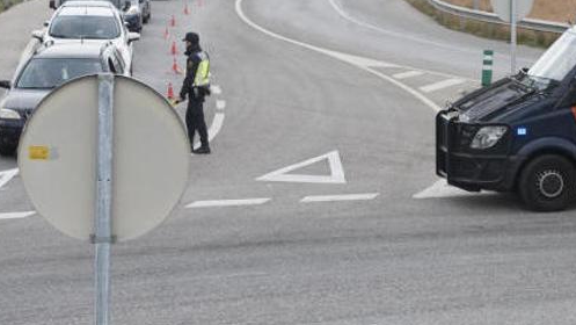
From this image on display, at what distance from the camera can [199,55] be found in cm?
1956

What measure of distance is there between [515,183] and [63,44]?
31.6 feet

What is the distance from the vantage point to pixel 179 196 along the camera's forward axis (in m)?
4.91

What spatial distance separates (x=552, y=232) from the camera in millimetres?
13168

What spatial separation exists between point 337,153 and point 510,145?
4.72m

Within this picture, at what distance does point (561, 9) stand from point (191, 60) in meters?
28.5

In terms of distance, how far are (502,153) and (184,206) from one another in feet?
11.5

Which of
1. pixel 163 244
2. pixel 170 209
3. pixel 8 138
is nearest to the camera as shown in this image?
pixel 170 209

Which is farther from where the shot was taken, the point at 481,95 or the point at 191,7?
the point at 191,7

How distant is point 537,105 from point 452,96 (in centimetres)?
1083

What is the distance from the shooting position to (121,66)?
22073 millimetres

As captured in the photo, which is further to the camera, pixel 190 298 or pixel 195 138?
pixel 195 138

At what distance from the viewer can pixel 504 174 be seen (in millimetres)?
14271

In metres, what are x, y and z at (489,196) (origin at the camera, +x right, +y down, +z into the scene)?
(2.32, 0.39, 15.39)

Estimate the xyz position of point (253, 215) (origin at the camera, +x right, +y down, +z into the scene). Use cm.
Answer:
(-37, 56, 1421)

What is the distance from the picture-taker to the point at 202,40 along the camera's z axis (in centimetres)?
3586

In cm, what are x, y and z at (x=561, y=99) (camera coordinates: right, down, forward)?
(293, -68, 1426)

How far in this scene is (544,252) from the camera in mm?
12200

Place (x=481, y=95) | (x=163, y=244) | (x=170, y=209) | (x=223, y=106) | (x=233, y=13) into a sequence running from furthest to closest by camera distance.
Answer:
(x=233, y=13), (x=223, y=106), (x=481, y=95), (x=163, y=244), (x=170, y=209)

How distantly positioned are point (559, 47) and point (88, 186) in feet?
35.4

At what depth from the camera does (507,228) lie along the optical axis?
1344 cm

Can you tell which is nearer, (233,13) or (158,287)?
(158,287)

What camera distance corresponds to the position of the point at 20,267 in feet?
38.2
